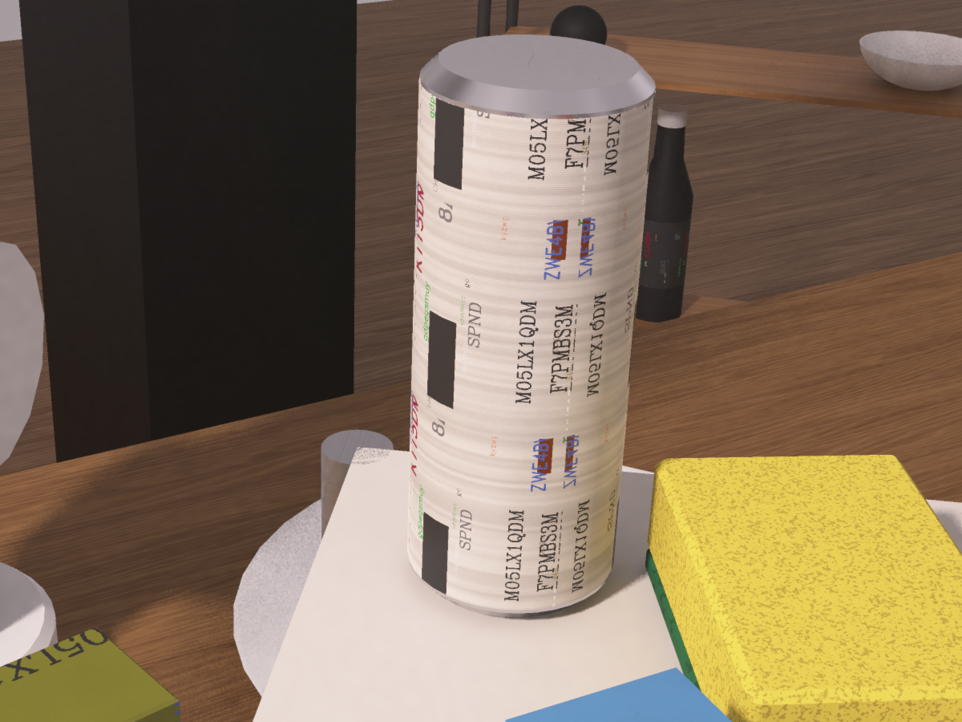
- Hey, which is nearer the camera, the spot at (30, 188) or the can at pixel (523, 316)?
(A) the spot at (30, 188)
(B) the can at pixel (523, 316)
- B
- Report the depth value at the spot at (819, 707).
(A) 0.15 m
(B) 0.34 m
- B
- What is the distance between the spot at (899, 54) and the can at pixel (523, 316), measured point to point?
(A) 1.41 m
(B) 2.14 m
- A
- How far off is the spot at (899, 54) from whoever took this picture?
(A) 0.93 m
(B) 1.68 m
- B
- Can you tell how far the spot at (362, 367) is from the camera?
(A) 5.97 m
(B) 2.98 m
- B
